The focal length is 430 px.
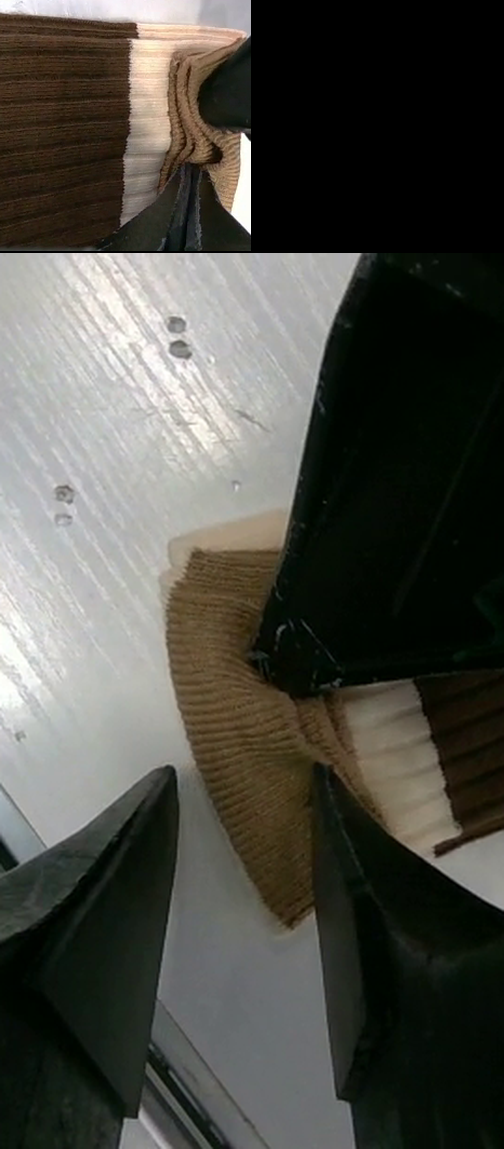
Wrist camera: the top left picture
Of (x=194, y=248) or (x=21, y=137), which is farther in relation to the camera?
(x=21, y=137)

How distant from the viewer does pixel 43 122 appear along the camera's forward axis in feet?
0.391

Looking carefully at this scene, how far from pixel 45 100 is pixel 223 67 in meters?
0.053

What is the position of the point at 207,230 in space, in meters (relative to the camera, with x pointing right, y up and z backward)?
(0.017, -0.022, -0.087)

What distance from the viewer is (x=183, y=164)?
145 mm

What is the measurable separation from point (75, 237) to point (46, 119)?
0.039m

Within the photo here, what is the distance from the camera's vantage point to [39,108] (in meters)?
0.118

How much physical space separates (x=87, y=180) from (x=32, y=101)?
30mm

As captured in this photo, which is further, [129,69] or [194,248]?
[129,69]

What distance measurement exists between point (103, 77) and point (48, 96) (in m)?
0.017

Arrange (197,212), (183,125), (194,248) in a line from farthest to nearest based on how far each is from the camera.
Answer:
(183,125), (197,212), (194,248)

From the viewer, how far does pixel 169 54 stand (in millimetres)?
139

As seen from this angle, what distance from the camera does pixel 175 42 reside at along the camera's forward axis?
5.49 inches

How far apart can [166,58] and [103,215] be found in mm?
54

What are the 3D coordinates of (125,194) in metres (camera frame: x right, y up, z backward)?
(0.001, -0.023, -0.142)

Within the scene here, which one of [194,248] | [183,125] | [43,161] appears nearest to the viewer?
[194,248]

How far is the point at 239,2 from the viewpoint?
0.156m

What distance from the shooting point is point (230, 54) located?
0.450ft

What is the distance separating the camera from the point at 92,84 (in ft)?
0.411

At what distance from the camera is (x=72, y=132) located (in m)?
0.124

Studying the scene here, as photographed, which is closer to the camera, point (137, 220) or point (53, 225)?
point (137, 220)

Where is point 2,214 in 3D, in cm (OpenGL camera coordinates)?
(-3.2, -2.4, -12.0)
